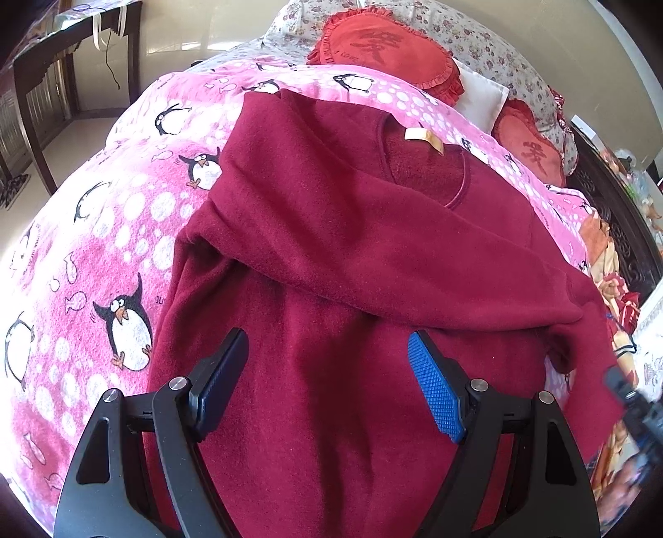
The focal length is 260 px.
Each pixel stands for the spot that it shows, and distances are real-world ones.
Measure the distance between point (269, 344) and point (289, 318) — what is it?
0.021 metres

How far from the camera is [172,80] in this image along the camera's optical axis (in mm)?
217

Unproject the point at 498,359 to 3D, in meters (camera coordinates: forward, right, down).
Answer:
(0.178, 0.150, 0.078)

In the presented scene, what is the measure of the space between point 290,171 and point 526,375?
0.269 m

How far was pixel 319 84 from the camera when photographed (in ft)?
0.825

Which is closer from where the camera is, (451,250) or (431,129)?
(451,250)

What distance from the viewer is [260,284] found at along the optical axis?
0.156m

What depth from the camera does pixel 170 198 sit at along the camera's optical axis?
0.159 meters

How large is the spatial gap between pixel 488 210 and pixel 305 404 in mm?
257

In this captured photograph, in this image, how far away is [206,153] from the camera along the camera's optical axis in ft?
0.629

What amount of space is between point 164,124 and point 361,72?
267 millimetres

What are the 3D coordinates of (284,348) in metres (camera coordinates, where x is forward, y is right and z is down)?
(0.142, -0.025, 0.045)

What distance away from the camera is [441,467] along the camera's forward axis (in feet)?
0.416

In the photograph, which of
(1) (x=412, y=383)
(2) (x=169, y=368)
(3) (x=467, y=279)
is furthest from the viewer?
(3) (x=467, y=279)

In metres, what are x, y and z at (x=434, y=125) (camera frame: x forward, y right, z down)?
(0.264, 0.134, -0.184)

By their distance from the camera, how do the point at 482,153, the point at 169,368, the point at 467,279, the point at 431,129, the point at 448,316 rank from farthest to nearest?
the point at 482,153
the point at 431,129
the point at 467,279
the point at 448,316
the point at 169,368

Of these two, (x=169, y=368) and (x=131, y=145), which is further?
(x=131, y=145)

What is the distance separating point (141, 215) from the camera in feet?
0.479

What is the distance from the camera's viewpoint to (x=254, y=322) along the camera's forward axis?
0.145m

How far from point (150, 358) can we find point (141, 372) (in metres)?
0.012

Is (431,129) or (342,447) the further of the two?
(431,129)

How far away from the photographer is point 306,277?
0.149 meters

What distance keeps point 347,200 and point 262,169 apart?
0.230ft
